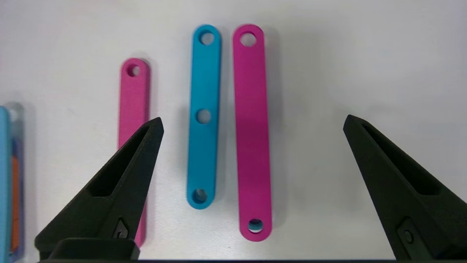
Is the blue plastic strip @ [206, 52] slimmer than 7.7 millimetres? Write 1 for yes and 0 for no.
0
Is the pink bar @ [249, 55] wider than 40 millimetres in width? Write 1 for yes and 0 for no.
0
